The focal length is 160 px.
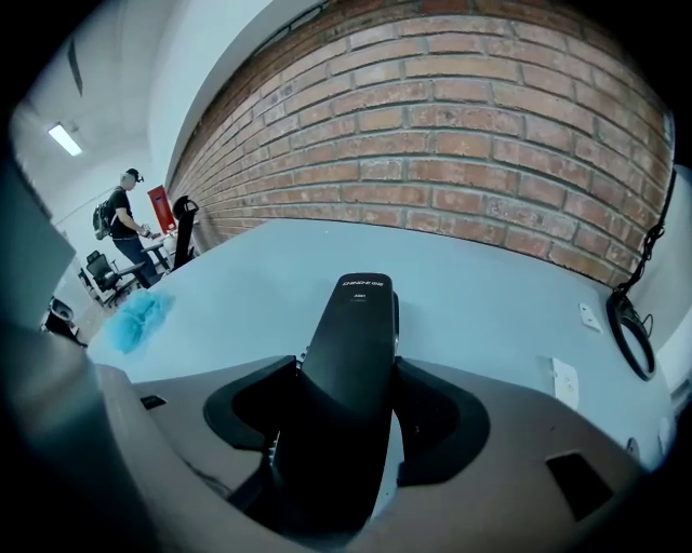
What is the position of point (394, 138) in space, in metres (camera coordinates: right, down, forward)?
(0.110, -0.309, 0.299)

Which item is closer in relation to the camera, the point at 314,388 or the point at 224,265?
the point at 314,388

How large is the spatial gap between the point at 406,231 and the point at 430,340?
1.006ft

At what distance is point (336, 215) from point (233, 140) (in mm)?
673

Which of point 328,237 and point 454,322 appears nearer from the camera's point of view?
point 454,322

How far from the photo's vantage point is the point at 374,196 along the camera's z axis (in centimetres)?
40.2

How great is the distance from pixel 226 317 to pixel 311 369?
0.200 metres

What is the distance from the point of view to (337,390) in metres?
0.088

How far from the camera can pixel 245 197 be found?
71.1cm

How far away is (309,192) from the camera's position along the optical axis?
19.83 inches

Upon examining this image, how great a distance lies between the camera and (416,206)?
0.360m

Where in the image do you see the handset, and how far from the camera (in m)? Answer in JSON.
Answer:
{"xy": [354, 347], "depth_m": 0.105}

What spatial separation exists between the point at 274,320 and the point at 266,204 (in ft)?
2.097

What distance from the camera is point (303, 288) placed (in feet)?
0.836

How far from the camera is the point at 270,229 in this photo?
21.31 inches

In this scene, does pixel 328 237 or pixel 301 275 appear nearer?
pixel 301 275

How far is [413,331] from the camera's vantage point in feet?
0.569

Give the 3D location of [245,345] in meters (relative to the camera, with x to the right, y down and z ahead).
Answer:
(-0.123, 0.086, 0.176)
